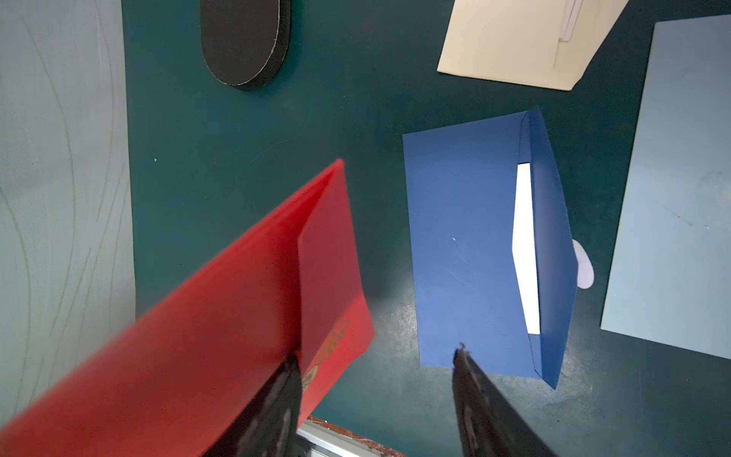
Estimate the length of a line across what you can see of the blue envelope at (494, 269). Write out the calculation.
Physical size ≈ 21.7 cm
Edge pixels: (483, 120), (503, 374)
Size in the image = √((503 - 483)² + (374 - 120)²) = 255 px
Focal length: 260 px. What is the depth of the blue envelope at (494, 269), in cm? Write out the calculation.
Depth = focal length · physical size / size in the image = 260 · 21.7 / 255 = 22.1 cm
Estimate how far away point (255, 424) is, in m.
0.069
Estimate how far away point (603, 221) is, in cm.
20.2
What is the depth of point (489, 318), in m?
0.237
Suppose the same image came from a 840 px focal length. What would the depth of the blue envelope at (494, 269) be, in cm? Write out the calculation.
Depth = focal length · physical size / size in the image = 840 · 21.7 / 255 = 71.5 cm
